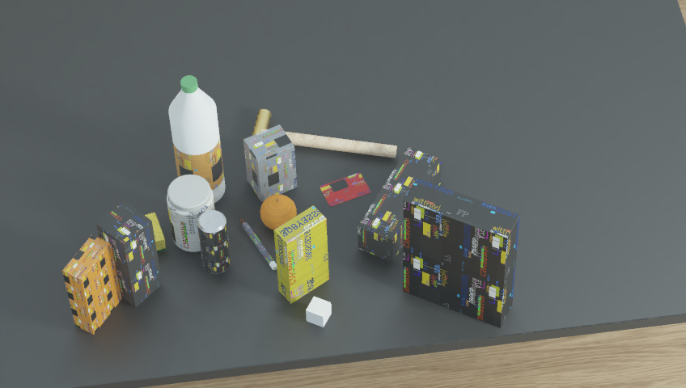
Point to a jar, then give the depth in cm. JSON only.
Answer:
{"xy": [188, 209], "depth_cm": 345.7}

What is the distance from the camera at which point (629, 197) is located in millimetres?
3618

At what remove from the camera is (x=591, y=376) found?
4.390m

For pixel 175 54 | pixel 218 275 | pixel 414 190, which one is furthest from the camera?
pixel 175 54

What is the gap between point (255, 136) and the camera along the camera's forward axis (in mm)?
3570

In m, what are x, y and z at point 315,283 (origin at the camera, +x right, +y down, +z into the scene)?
(-0.052, 0.165, 3.489)

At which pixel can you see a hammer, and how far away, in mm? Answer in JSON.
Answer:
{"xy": [327, 141], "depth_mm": 3689}

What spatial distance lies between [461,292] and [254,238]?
0.422 m

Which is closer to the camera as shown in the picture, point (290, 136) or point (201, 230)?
point (201, 230)

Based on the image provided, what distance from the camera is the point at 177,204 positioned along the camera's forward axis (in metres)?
3.457

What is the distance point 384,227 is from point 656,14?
0.829 metres

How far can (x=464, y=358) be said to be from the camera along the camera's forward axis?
442.8 centimetres

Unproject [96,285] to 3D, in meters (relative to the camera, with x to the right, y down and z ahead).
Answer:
(-0.441, 0.164, 3.377)

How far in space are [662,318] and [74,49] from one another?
52.27 inches

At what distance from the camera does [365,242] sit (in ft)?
11.576

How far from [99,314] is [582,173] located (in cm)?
96.9

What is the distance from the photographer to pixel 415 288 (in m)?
3.466

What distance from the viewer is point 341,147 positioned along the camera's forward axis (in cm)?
368.6

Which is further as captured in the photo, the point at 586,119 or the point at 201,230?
the point at 586,119
